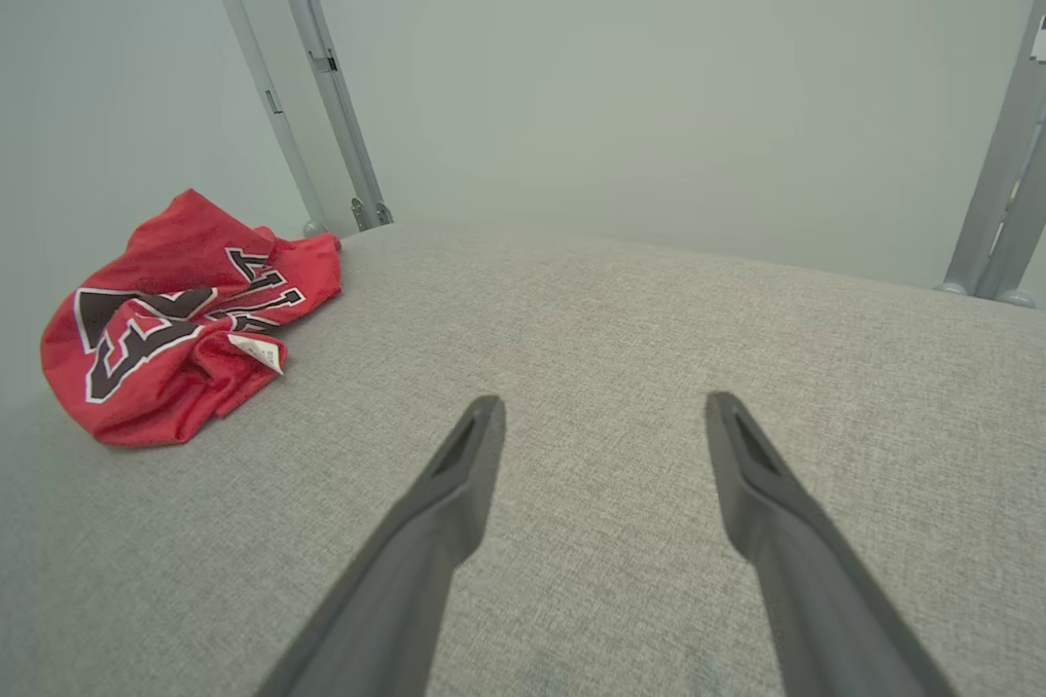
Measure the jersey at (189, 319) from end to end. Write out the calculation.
Real span: about 16.0 cm
Edges: (80, 425), (276, 236)
Apparent span = sqrt((276 - 80)^2 + (425 - 236)^2) = 272 px
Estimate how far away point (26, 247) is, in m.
0.608
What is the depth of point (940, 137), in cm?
50.5
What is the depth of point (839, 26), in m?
0.496
